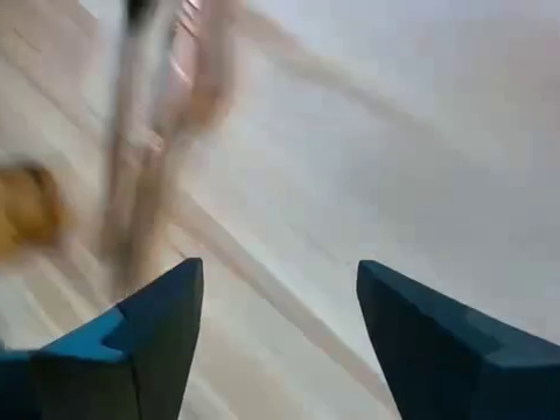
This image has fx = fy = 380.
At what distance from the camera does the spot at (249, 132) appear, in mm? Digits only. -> 170
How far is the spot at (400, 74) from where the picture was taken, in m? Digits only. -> 0.141
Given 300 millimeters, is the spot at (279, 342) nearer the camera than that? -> Yes
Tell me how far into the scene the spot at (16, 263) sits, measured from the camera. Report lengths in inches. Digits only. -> 10.8
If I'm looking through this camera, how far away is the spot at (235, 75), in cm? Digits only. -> 16.7
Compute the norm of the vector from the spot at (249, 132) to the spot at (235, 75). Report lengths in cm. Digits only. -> 2.6
